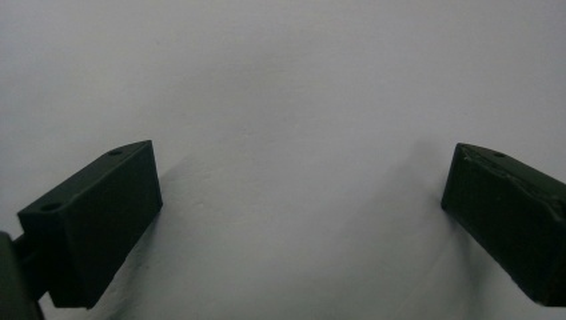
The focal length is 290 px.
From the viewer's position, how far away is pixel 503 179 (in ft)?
0.21

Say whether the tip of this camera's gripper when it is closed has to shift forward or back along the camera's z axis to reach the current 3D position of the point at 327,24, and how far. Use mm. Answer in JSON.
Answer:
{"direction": "forward", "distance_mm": 19}

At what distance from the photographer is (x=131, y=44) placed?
12.3 cm

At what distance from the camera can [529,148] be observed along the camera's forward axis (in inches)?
4.28

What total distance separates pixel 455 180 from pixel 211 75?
95mm

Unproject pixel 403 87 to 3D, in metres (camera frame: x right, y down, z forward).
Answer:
(0.049, -0.030, 0.118)

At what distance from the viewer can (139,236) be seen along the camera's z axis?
7.6 centimetres

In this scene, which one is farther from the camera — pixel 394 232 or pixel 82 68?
pixel 82 68

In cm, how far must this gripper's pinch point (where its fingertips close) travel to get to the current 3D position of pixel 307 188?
1.4

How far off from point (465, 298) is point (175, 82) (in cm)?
12.6

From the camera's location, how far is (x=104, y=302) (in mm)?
84

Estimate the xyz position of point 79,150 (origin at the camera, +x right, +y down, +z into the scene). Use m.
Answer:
(-0.073, -0.004, 0.103)

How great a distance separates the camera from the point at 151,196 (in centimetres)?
8.1

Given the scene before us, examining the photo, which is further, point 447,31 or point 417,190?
point 447,31

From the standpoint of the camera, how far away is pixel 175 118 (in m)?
0.11

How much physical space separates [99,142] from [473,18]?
169 millimetres

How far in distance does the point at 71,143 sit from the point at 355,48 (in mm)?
118

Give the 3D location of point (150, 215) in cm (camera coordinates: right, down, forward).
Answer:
(-3.9, 1.6, 8.6)

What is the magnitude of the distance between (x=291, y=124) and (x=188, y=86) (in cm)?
4.4

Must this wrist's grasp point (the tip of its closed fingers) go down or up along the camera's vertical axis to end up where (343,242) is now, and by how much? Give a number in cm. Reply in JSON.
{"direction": "down", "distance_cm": 2.4}

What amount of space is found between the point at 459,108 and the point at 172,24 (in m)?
0.13

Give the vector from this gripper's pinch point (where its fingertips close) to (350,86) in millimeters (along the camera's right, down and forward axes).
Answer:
(17, -32, 6)

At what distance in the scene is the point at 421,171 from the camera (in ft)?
0.34

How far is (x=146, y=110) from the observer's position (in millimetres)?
110
